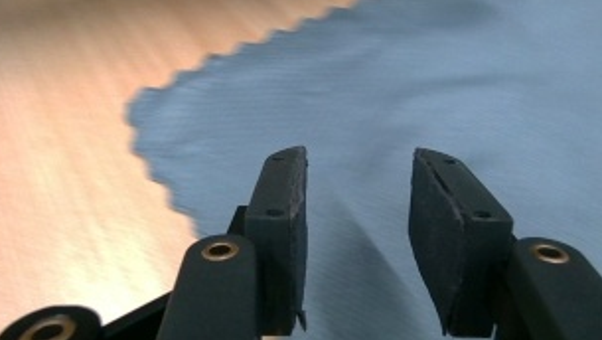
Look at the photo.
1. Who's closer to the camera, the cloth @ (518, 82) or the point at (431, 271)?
The point at (431, 271).
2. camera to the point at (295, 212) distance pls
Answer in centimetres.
7.6 centimetres.
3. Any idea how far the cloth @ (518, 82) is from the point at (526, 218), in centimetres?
5.8 centimetres.
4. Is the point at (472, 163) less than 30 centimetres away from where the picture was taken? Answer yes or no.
Yes.
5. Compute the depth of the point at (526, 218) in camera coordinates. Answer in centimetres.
12.5 centimetres.
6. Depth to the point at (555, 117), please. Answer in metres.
0.145 metres.
